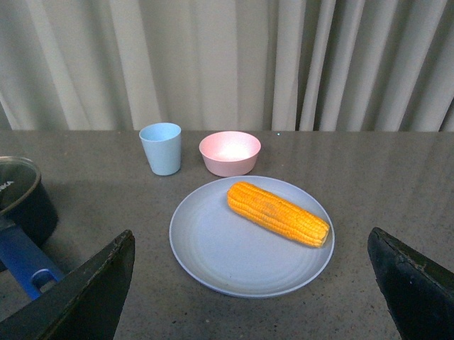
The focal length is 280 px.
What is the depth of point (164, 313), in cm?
31.6
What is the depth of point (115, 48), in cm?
63.5
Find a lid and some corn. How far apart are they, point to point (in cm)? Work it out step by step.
Lid: pixel (19, 173), depth: about 43.7 cm
Corn: pixel (262, 207), depth: about 39.9 cm
Difference in the image plane: about 37.8 cm
Depth difference = 43.7 - 39.9 = 3.8 cm
Straight-line distance = sqrt(difference in the image plane^2 + depth difference^2) = sqrt(37.8^2 + 3.8^2) = 38.0 cm
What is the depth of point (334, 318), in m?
0.308
